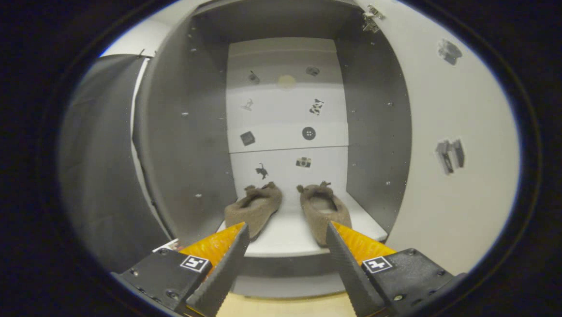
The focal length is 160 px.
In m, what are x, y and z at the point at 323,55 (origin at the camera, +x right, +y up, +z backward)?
(0.137, 0.398, -0.397)

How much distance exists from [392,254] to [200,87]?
0.400 metres

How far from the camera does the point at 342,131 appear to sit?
0.433 metres

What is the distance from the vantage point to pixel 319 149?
44.2cm

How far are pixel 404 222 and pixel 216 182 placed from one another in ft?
1.292

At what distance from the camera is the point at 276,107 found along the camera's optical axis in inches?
16.76

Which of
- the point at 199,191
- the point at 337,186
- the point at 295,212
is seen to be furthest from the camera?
the point at 337,186

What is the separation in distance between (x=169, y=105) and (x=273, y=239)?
308 millimetres

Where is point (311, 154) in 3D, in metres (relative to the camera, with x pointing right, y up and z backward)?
(0.087, 0.012, -0.444)

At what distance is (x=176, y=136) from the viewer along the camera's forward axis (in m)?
0.204

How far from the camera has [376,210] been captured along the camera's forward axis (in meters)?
0.272

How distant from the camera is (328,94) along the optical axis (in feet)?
1.371

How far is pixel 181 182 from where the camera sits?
209mm

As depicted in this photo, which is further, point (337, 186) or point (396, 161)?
point (337, 186)

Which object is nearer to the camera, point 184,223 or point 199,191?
point 184,223

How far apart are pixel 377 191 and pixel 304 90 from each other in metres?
0.365

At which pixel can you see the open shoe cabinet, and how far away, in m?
(185, 133), 0.228 m

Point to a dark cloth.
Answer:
[98, 172]

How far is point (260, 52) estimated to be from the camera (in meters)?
0.397

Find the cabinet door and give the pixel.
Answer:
[451,148]
